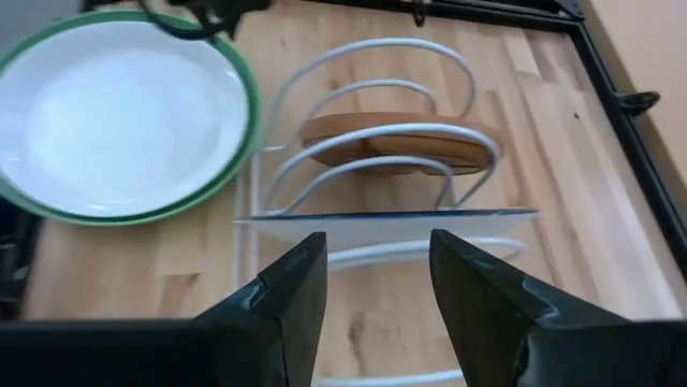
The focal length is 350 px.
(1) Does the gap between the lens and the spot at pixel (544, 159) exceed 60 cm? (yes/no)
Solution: no
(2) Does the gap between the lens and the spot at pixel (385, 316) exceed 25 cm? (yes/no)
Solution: yes
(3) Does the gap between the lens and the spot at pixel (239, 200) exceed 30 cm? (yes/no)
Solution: yes
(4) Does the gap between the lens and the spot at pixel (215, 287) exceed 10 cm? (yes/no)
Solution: yes
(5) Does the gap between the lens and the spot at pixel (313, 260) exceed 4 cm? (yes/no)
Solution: yes
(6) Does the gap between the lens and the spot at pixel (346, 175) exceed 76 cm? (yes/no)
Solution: no
